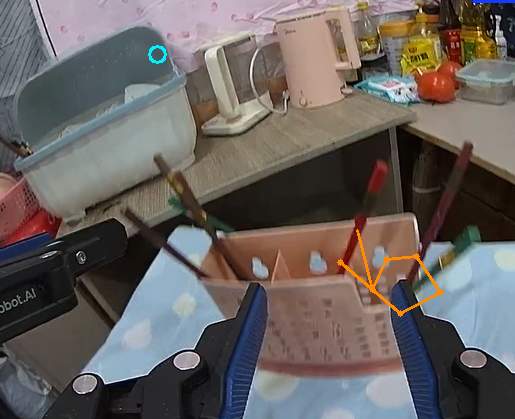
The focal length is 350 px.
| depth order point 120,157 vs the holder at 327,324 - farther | point 120,157 |
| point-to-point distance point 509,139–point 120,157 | 73.9 centimetres |
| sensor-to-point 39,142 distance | 73.1 centimetres |
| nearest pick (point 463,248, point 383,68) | point 463,248 |
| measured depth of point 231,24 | 84.4 centimetres |
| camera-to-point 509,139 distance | 51.7 centimetres |
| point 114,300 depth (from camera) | 76.7 centimetres |
